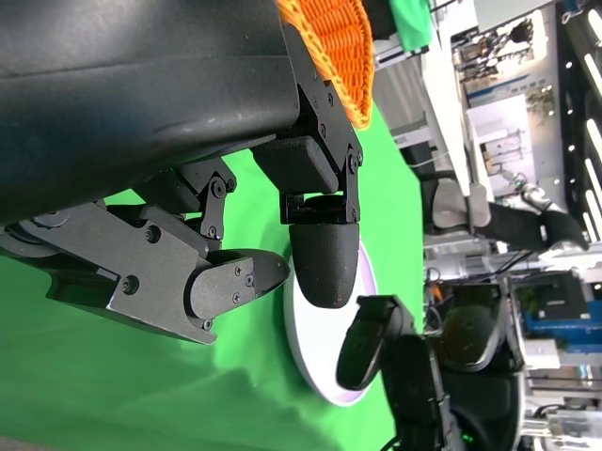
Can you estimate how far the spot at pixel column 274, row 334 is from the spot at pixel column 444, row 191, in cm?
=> 170.0 centimeters
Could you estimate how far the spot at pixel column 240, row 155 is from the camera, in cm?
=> 32.8 centimeters
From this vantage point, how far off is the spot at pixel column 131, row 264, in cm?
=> 8.0 centimeters
